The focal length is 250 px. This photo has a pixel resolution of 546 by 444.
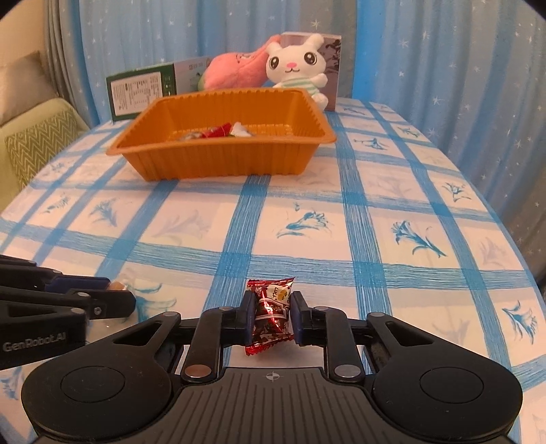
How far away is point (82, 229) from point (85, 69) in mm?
1299

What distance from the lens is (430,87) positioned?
0.551m

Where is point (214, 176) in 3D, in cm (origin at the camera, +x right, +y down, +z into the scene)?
(-7.3, -7.6, 31.1)

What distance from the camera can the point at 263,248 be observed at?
0.741ft

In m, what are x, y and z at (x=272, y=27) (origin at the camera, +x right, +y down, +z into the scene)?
(0.001, -0.676, 0.623)

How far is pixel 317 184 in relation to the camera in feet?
0.987

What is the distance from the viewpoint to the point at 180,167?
289mm

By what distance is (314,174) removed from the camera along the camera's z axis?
1.043 ft

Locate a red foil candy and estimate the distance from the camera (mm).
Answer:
(272, 314), 132 mm

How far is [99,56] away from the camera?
0.798m

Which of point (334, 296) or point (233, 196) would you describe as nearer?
point (334, 296)

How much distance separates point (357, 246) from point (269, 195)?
0.112 metres

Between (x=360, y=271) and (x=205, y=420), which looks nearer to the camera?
(x=205, y=420)

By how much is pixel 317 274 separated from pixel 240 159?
162 millimetres

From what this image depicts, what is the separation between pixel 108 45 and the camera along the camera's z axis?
0.760 meters

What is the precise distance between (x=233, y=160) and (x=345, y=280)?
18.5 cm

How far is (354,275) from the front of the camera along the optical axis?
0.204 metres

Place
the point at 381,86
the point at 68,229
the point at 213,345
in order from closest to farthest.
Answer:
the point at 213,345, the point at 68,229, the point at 381,86
